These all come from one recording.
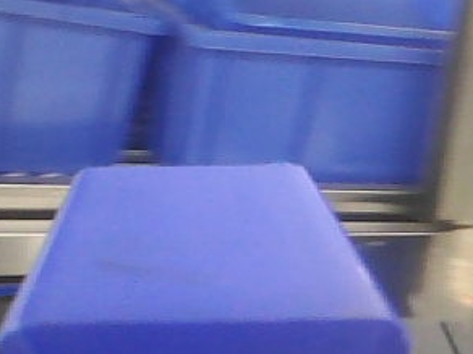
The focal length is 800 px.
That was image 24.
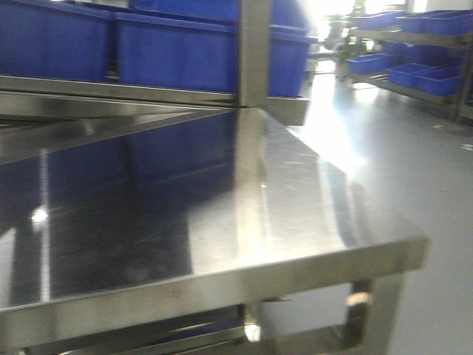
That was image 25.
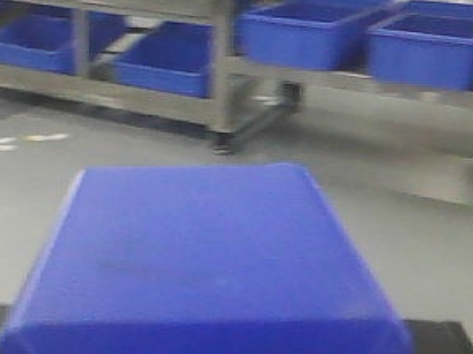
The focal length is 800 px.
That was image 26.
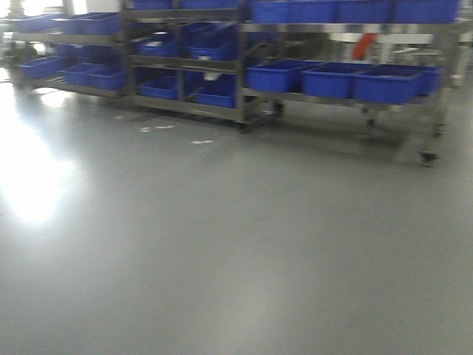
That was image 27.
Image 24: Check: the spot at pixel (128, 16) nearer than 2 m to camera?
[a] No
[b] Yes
b
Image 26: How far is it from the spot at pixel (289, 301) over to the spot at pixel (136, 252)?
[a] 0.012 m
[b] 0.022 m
b
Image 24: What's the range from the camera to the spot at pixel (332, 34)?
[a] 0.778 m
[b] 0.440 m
a
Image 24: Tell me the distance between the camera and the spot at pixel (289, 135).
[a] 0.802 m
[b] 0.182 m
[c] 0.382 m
a
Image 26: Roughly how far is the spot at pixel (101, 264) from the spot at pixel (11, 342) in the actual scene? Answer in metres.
0.018 m
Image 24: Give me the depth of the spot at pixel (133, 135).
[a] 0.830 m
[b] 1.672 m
a
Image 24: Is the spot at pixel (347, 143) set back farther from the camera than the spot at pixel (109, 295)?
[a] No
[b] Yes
b
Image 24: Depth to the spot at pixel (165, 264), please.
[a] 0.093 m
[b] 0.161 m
a
